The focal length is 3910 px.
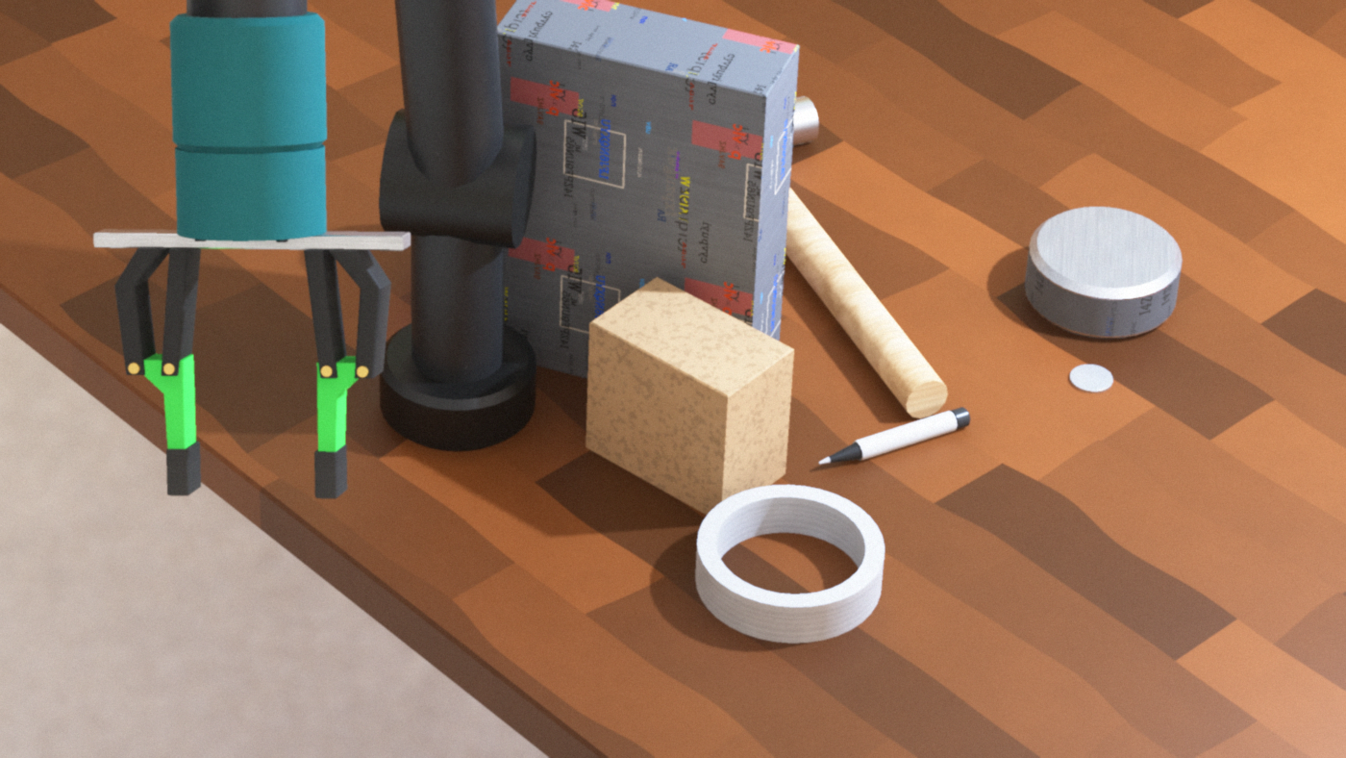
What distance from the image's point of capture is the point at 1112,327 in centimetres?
215.3

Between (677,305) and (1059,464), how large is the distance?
22.4 cm

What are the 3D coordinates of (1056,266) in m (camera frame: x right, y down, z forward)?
(0.211, -0.062, 2.156)

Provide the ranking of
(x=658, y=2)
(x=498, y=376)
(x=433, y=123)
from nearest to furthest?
(x=433, y=123) < (x=498, y=376) < (x=658, y=2)

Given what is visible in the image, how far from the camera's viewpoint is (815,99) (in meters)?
2.340

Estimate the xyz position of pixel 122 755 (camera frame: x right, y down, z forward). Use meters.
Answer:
(-0.414, 0.283, 2.939)

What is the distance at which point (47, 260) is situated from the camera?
7.168ft

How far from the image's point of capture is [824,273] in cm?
216.4

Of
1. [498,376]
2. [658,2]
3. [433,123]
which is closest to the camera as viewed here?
[433,123]

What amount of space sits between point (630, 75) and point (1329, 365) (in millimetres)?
442

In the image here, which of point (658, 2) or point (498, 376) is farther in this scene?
point (658, 2)

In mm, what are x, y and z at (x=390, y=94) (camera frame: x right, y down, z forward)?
(-168, -169, 2327)

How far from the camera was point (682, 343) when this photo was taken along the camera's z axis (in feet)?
6.586

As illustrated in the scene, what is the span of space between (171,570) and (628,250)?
1138mm

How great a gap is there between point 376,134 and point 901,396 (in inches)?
15.32

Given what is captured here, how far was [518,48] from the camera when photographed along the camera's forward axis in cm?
200.4

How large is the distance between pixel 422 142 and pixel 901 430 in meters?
0.311

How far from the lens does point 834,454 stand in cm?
206.3

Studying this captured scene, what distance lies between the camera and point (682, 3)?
2.418 metres

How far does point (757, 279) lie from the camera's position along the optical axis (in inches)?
80.34

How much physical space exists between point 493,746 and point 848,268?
0.897 meters

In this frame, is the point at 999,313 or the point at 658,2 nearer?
the point at 999,313
